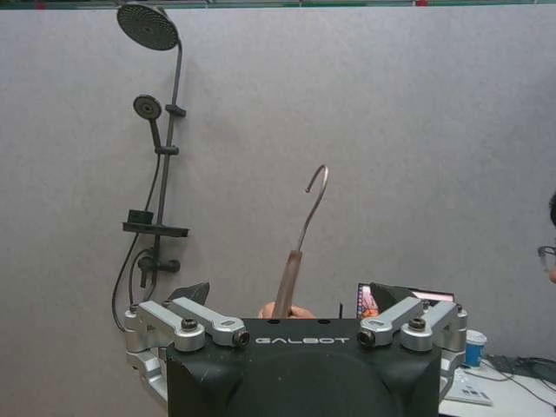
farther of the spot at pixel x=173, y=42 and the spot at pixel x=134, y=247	The spot at pixel x=134, y=247
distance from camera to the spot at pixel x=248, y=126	1.5m
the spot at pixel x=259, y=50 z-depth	1.5m
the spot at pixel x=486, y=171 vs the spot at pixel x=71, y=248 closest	The spot at pixel x=486, y=171
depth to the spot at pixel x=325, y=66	1.5m
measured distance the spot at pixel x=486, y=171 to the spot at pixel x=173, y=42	1.3m
